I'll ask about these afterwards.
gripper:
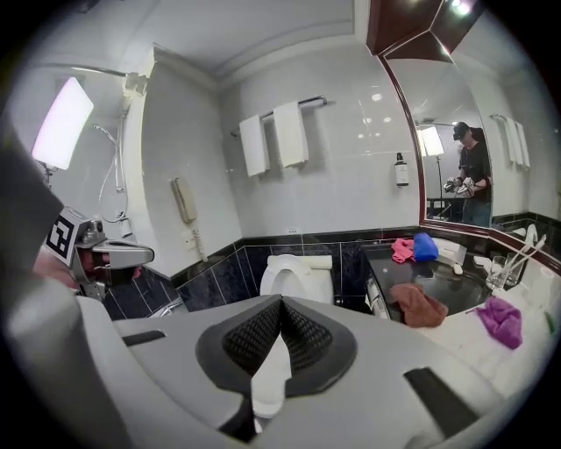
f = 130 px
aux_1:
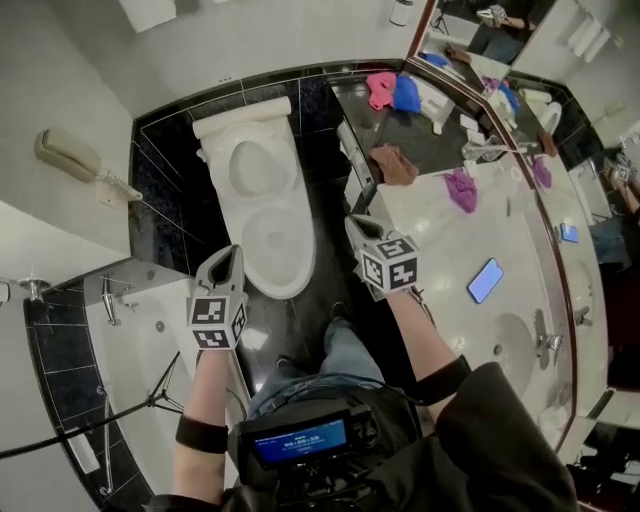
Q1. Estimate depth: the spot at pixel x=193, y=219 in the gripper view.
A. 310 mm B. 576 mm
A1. B.

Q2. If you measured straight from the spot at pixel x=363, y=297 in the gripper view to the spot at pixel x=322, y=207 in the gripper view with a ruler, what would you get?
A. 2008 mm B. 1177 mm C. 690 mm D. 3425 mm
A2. C.

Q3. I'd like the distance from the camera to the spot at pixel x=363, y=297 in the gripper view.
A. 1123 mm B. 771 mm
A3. B.

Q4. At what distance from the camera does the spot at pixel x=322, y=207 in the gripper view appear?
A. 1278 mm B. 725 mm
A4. B.

